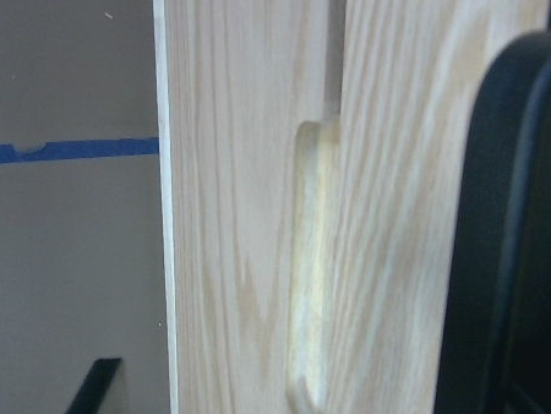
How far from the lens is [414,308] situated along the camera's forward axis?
174 millimetres

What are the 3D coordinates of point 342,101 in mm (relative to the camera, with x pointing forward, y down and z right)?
(188, -34, 21)

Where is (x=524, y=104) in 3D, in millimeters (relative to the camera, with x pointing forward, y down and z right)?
(104, -18, 44)

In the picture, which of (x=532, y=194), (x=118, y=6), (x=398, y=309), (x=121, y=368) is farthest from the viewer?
(x=118, y=6)

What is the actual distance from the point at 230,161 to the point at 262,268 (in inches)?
2.03

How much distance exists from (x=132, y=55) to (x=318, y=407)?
0.208 m

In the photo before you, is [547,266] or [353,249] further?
[353,249]

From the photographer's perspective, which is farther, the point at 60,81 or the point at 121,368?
the point at 60,81

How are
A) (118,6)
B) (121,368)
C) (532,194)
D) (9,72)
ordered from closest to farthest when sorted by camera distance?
(532,194) < (121,368) < (9,72) < (118,6)

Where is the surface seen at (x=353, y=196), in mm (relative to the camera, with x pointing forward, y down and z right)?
(191, -3, 26)

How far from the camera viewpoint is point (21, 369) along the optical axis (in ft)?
1.055

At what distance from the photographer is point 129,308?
0.349m

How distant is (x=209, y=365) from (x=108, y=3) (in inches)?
7.94

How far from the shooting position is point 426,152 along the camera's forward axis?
0.163 m

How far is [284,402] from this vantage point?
0.247 meters

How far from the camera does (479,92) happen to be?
11.4 cm

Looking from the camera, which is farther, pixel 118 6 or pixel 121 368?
pixel 118 6

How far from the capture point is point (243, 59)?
0.792ft

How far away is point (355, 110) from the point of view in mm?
184

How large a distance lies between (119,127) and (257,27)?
0.124 m

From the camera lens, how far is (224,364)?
0.295m

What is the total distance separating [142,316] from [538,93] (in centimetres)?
29.7
